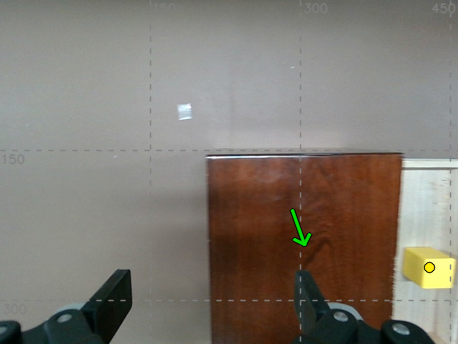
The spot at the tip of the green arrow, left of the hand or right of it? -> Right
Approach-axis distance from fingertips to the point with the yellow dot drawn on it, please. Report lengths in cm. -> 25.2 cm
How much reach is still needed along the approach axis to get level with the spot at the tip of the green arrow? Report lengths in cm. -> 20.3 cm
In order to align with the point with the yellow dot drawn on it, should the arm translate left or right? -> Right
